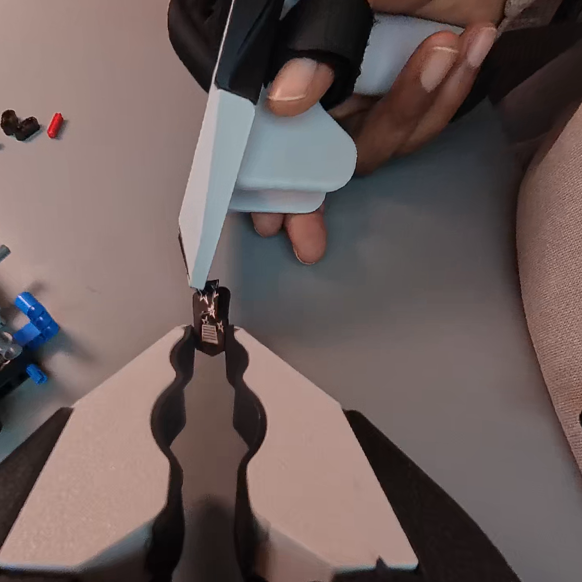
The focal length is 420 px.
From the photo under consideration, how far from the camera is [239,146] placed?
151 mm

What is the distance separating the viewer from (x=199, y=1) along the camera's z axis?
271 millimetres

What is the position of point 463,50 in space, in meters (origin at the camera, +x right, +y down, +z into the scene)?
(0.062, -0.088, 0.198)

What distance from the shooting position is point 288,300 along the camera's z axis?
0.190 meters

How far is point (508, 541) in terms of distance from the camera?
14.7cm

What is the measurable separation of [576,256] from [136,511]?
0.187m

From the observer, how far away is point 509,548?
146 mm

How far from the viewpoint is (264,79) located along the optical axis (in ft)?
0.500

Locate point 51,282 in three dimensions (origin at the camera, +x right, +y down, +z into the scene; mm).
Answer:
(-110, -4, 179)

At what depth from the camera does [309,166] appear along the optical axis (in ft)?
0.556

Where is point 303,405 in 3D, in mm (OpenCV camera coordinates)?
(2, 27, 96)

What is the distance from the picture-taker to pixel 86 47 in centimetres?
27.2

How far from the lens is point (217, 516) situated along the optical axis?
0.445 ft
